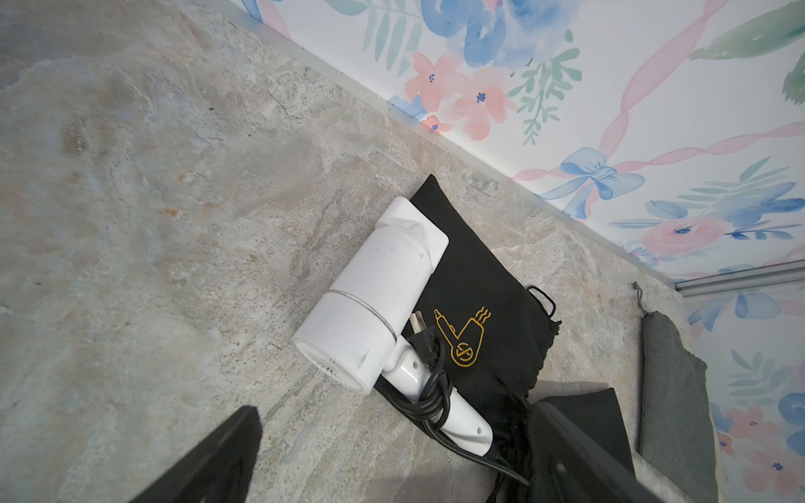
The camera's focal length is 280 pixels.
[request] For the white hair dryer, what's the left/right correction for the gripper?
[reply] left by 3.2 centimeters
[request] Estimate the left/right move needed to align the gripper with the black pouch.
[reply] right by 11.6 centimeters
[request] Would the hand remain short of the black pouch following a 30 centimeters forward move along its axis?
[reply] no
